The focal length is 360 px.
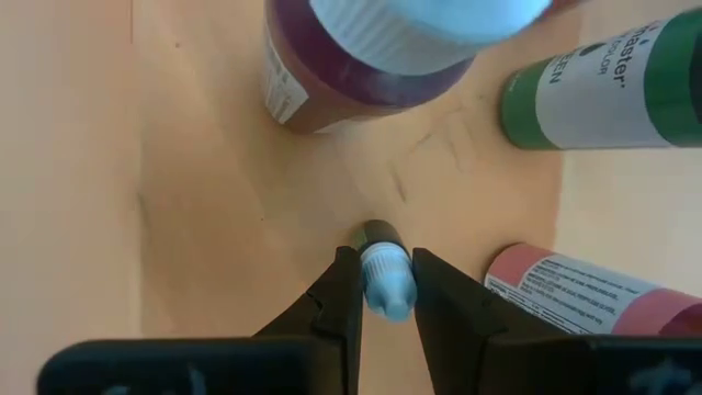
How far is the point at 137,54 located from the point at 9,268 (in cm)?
7.6

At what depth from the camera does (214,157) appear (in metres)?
0.12

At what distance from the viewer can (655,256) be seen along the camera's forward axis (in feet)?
0.58

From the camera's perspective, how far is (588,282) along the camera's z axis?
106mm

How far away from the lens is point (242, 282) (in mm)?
126

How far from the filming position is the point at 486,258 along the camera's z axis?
151 mm

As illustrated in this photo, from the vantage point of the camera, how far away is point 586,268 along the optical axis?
111 millimetres

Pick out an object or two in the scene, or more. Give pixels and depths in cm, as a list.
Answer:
- tray (219, 209): 12.2 cm
- dark-red bottle (362, 55): 4.8 cm
- tiny dark food coloring bottle (382, 263): 9.8 cm

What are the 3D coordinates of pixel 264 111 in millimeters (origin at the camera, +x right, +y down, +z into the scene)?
(-30, -31, 122)

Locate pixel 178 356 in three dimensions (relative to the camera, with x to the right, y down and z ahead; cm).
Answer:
(-1.8, 1.5, 3.6)

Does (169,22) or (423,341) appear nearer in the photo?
(423,341)

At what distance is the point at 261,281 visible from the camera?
5.04 inches

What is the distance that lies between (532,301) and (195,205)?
12.0 cm

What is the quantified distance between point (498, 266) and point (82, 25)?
16.4 cm

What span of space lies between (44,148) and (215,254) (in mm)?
59

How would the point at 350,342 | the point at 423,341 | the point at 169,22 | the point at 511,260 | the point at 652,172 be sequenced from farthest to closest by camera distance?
the point at 652,172 > the point at 511,260 > the point at 169,22 > the point at 423,341 > the point at 350,342

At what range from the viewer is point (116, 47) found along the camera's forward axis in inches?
4.28

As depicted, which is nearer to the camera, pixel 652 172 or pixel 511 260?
pixel 511 260
